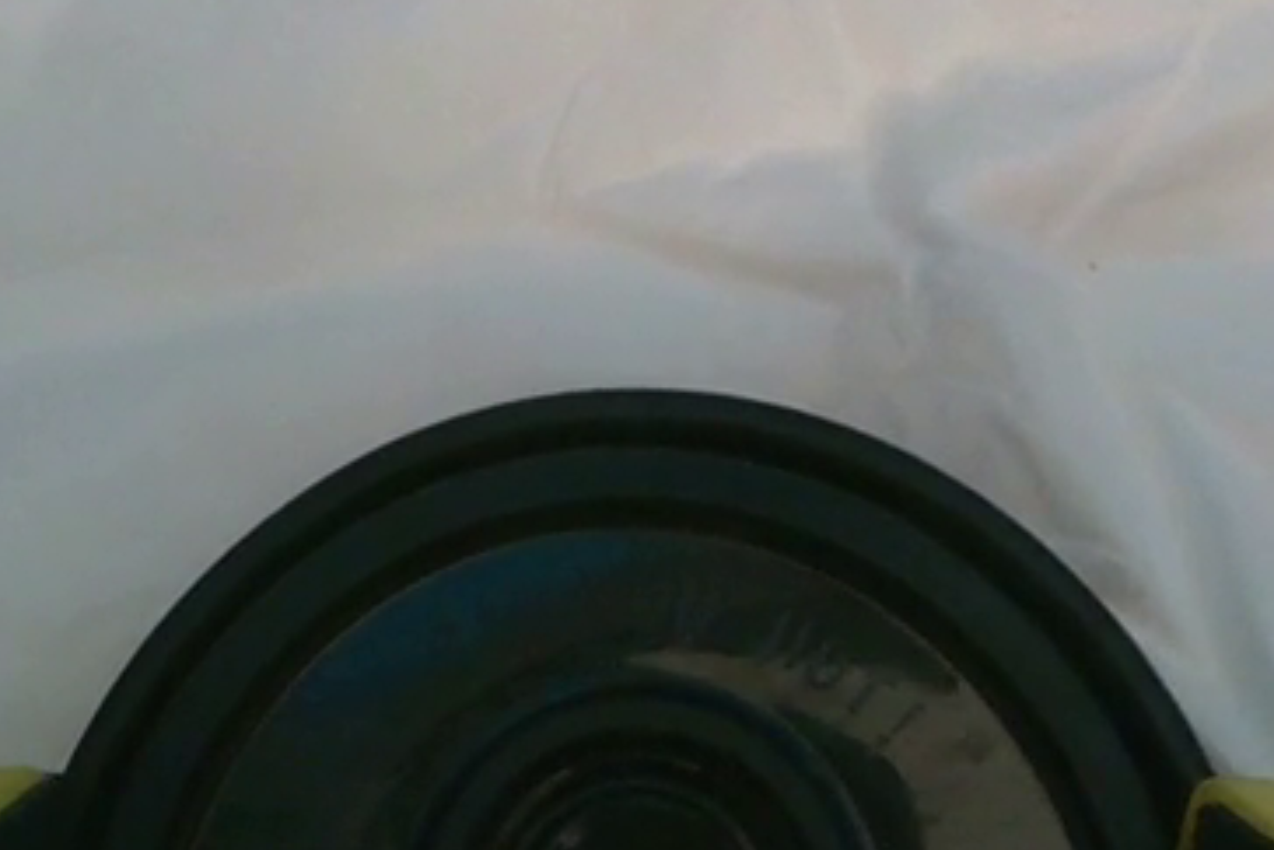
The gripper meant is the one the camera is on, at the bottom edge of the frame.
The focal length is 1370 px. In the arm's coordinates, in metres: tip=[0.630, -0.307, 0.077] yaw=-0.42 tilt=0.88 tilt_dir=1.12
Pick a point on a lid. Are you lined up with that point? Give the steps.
Lid: pixel (638, 792)
Going straight down, the gripper lands at: (620, 844)
Gap right in the picture ≈ 0.001 m
Gap up in the picture ≈ 0.003 m
Picture right, in the arm's axes = (cos(yaw), sin(yaw)) = (cos(-0.42), sin(-0.42)) = (0.913, -0.408)
Picture up, in the arm's axes = (-sin(yaw), cos(yaw)) = (0.408, 0.913)
Move = gap right · picture right + gap up · picture up = 0.001 · (0.913, -0.408) + 0.003 · (0.408, 0.913) = (0.002, 0.002) m
Target = tip + move = (0.630, -0.307) + (0.002, 0.002) = (0.632, -0.305) m
Length of the move = √(0.002² + 0.002²) = 0.003 m
Lined up (within 0.02 m)? 0.003 < 0.02, so yes
